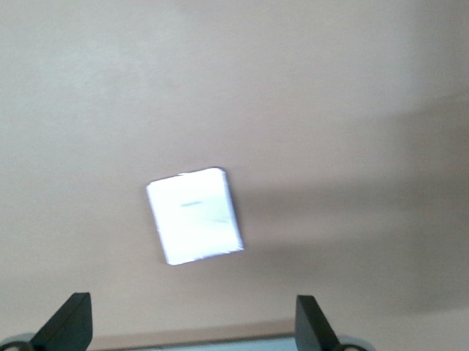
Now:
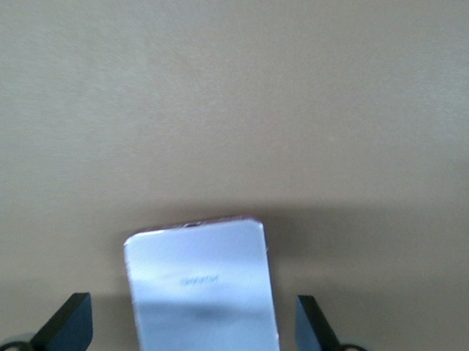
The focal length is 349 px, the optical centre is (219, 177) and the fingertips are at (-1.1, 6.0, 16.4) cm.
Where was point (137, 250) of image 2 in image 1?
[154, 190]
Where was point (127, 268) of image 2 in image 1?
[149, 201]
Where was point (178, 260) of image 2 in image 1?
[177, 195]
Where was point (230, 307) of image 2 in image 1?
[209, 217]
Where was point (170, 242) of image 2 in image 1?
[171, 184]
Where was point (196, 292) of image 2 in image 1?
[189, 210]
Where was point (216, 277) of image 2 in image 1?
[200, 202]
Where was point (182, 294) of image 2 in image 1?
[182, 214]
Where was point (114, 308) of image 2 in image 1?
[145, 226]
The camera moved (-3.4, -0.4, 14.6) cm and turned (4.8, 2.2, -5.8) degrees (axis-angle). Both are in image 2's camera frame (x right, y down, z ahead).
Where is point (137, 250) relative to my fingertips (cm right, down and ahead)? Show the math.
In image 1: (154, 190)
Lens distortion: small
Without the rotation = (154, 190) rotated by (-4.8, -2.2, 5.8) degrees = (137, 212)
Shift in y = 212 − 250 = -38 px
Pixels from centre = 212 − 177 = 35 px
Depth = (focal length × move down − pixels from centre × move ahead) / shift = (349 × (-0.4) − 35 × 14.6) / (-38) = (-139.6 − 511) / (-38) = -650.6 / (-38) = 17.1 cm
Right of the camera = (x − centre x) × depth / focal length = (137 − 219) × 17.1 / 349 = -4.0 cm
Down from the camera = (y − centre y) × depth / focal length = (250 − 177) × 17.1 / 349 = 3.6 cm
From the fingertips = (right, down, depth) − fingertips = (-4.0, 3.6, 17.1) − (-1.1, 6.0, 16.4) = (-2.9, -2.4, 0.7) cm
Between the fingers? no
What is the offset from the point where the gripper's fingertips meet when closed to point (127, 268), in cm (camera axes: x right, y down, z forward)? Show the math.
In image 1: (149, 201)
Lens distortion: small
Without the rotation = (149, 201) rotated by (-4.8, -2.2, 5.8) degrees = (131, 223)
Shift in y = 223 − 268 = -45 px
Pixels from centre = 223 − 177 = 46 px
Depth = (focal length × move down − pixels from centre × move ahead) / shift = (349 × (-0.4) − 46 × 14.6) / (-45) = (-139.6 − 671.6) / (-45) = -811.2 / (-45) = 18.0 cm
Right of the camera = (x − centre x) × depth / focal length = (127 − 219) × 18.0 / 349 = -4.7 cm
Down from the camera = (y − centre y) × depth / focal length = (268 − 177) × 18.0 / 349 = 4.7 cm
From the fingertips = (right, down, depth) − fingertips = (-4.7, 4.7, 18.0) − (-1.1, 6.0, 16.4) = (-3.6, -1.3, 1.6) cm
Between the fingers? no
